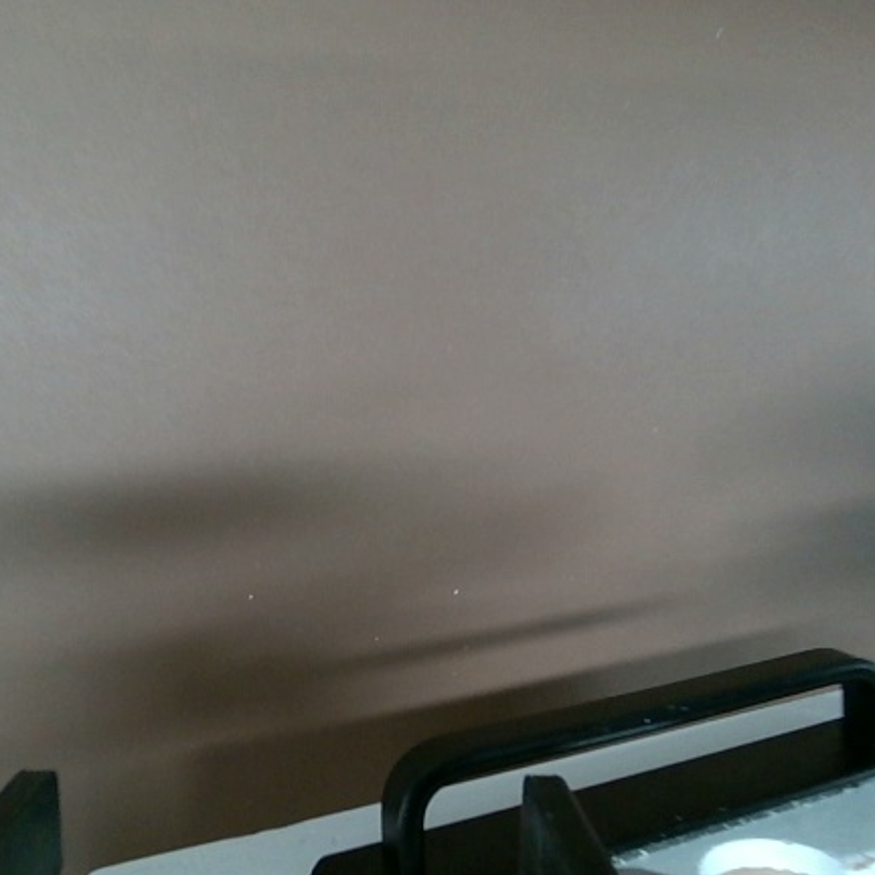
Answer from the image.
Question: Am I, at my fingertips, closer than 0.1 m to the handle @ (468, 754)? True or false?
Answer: True.

